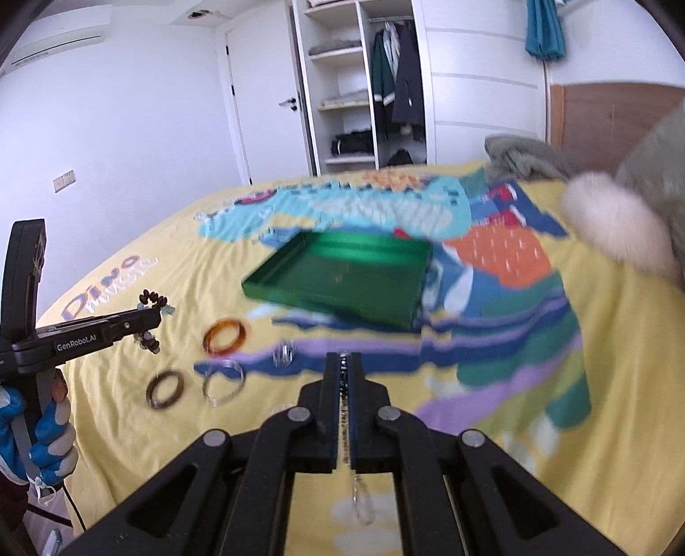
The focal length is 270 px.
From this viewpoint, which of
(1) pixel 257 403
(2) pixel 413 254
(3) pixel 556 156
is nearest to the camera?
(1) pixel 257 403

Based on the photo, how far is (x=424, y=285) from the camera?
16.69 inches

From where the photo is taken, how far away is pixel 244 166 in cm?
248.0

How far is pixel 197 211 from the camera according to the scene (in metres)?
1.076

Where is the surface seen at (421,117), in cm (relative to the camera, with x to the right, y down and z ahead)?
(44.6, -92.5, 132.3)

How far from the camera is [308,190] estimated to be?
100.7cm

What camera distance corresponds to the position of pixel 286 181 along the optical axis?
1.277 m

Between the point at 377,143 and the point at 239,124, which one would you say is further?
the point at 239,124

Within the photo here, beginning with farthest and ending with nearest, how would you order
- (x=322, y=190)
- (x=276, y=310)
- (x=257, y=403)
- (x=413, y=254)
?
(x=322, y=190)
(x=413, y=254)
(x=276, y=310)
(x=257, y=403)

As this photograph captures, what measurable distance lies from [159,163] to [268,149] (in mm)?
984

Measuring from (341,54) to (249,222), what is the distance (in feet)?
4.491

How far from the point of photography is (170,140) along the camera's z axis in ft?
5.557

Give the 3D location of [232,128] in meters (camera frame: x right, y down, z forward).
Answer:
(-1.086, -1.492, 2.255)

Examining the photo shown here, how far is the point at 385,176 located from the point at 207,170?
185.1 cm

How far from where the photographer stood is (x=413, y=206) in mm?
727

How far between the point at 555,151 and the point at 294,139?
189.6 cm

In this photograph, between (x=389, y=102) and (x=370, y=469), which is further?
(x=389, y=102)

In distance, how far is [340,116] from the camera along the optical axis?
71.42 inches

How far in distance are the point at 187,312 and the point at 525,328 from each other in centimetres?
57.2

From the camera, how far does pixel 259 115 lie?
204.1 centimetres

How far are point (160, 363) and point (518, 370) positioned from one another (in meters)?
0.521

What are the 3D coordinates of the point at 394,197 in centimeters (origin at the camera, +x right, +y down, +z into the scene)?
(16.4, -25.4, 82.6)

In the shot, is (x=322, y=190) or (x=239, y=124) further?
(x=239, y=124)
